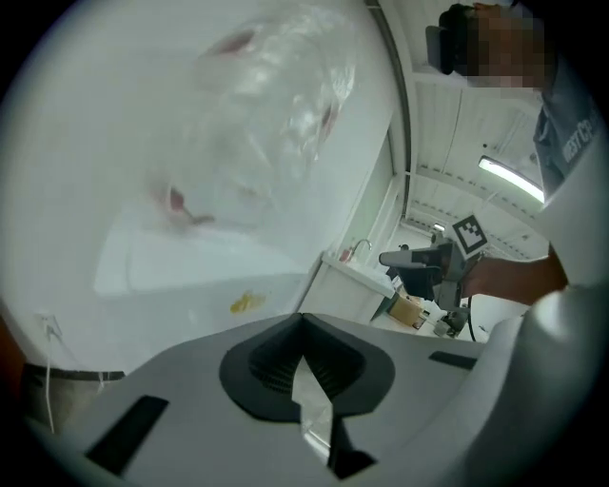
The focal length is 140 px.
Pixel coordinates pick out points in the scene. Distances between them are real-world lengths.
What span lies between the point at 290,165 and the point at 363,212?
142.3cm

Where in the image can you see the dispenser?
[190, 190]

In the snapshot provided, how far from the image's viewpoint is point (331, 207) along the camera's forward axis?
842mm

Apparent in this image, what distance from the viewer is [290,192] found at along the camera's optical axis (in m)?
0.546

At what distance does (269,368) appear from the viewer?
0.068m

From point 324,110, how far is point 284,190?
1.344 feet

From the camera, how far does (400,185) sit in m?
2.327

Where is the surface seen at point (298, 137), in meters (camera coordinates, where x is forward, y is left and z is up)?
(0.457, 0.016, 0.388)

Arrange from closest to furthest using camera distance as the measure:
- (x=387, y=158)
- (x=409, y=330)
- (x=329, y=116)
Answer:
1. (x=329, y=116)
2. (x=387, y=158)
3. (x=409, y=330)

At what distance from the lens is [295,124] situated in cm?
41.8

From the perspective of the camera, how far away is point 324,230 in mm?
886

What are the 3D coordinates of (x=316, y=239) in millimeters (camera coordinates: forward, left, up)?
(847, -81, 24)

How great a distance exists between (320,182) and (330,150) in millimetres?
168

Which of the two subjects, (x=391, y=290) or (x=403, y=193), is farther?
(x=403, y=193)

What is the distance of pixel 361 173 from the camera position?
0.973 meters

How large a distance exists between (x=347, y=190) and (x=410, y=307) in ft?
8.381

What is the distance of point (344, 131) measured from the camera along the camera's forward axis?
25.05 inches

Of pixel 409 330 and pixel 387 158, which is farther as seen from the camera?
pixel 409 330
